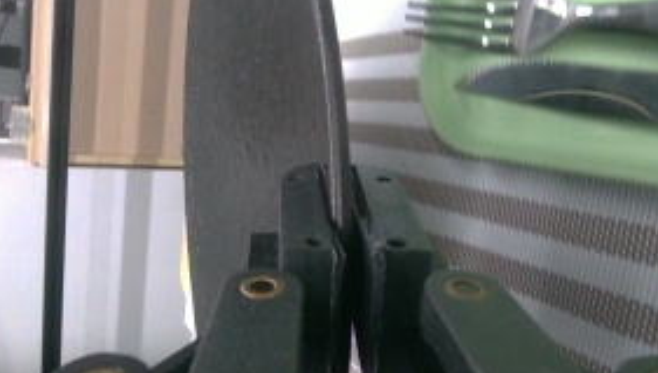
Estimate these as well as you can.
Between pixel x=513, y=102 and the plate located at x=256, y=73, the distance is 9.4 centimeters.
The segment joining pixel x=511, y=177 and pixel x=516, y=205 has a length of 1.1 centimeters.
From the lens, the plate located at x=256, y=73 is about 16.6 centimeters away.
